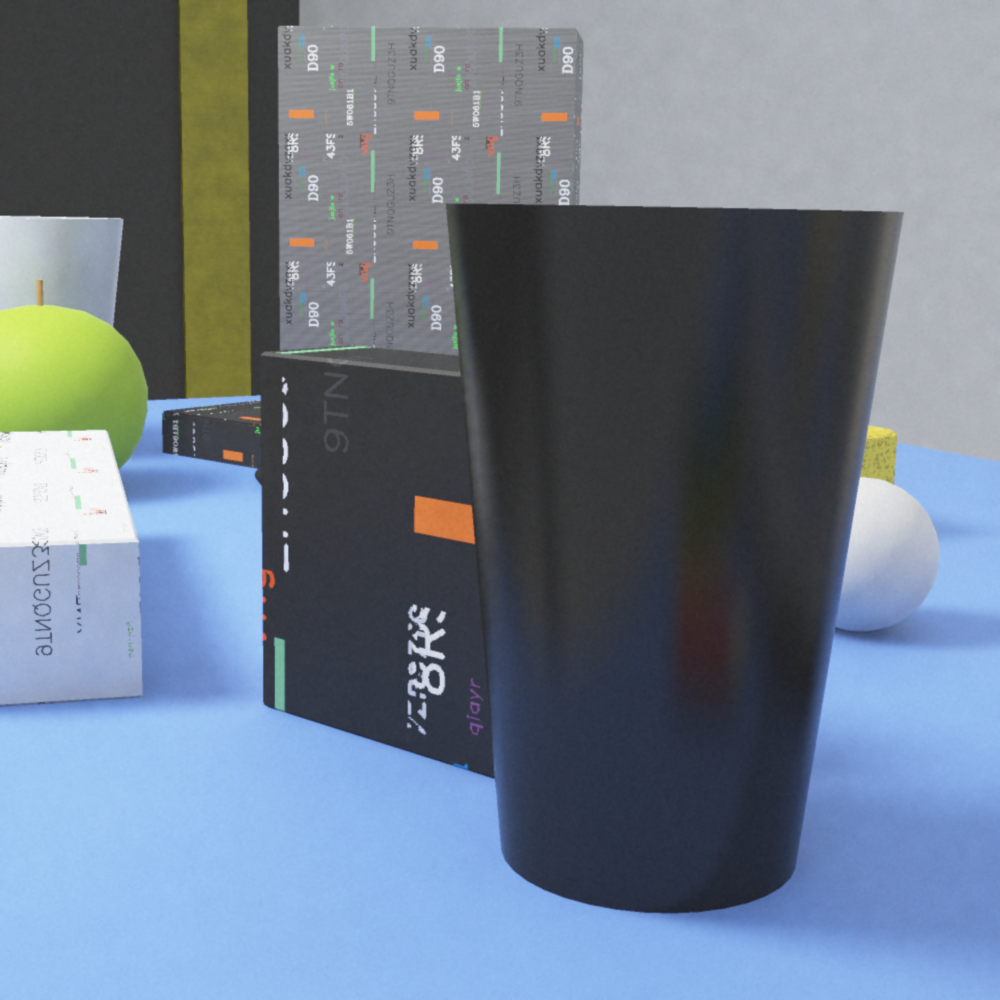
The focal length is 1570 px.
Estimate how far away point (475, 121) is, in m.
0.855
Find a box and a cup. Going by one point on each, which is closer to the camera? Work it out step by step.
Box: at (372, 551), depth ~ 33.3 cm
Cup: at (662, 527), depth ~ 24.1 cm
Depths: 24.1 < 33.3
Answer: cup
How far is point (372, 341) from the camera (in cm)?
88.3
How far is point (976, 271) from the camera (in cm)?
291.9
